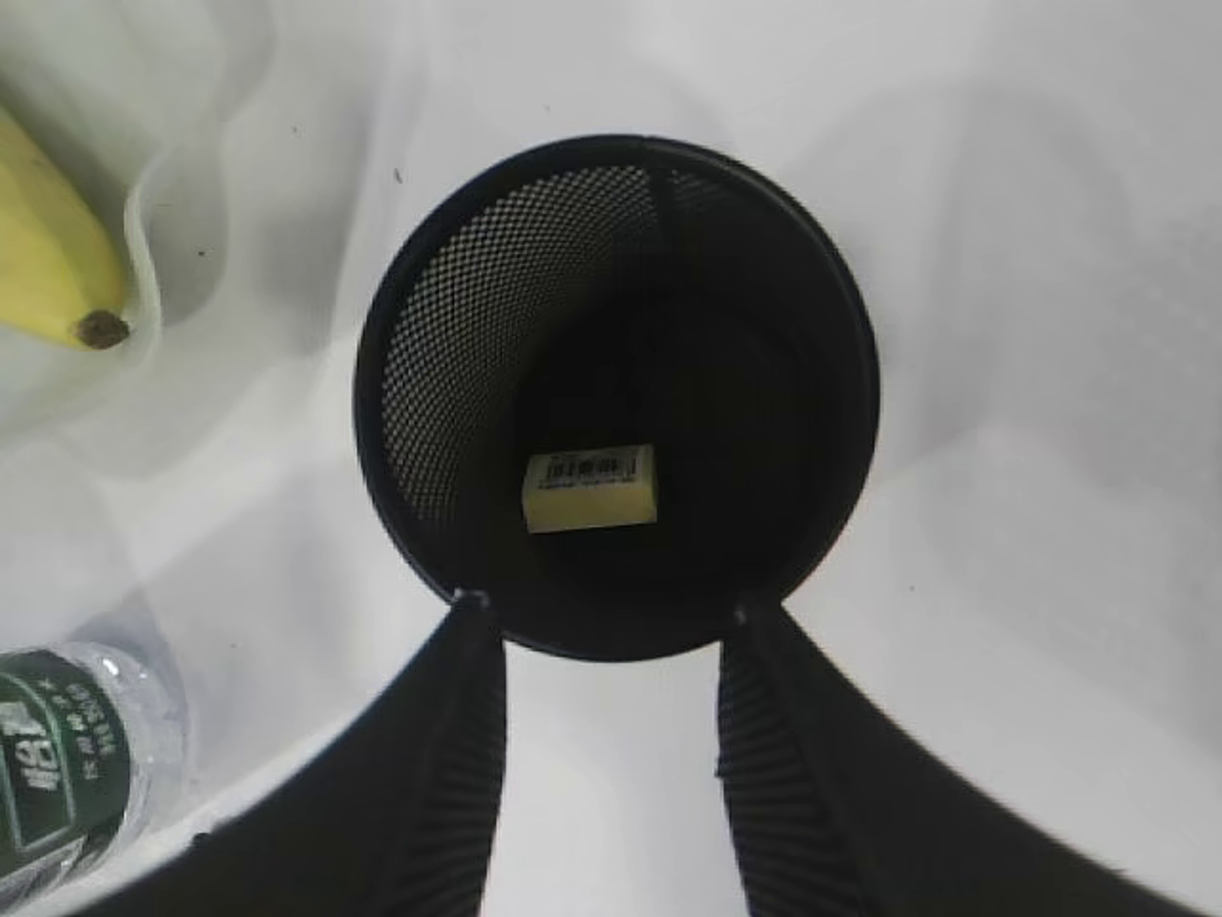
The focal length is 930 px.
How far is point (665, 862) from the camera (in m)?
0.240
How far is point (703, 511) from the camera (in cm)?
23.9
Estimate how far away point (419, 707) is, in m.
0.088
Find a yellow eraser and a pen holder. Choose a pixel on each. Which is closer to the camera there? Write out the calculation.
Yellow eraser: pixel (592, 488), depth ≈ 22.0 cm
Pen holder: pixel (413, 316), depth ≈ 15.9 cm
Depths: 15.9 < 22.0
Closer: pen holder
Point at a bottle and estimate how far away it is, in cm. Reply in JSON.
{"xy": [67, 767], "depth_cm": 21.1}
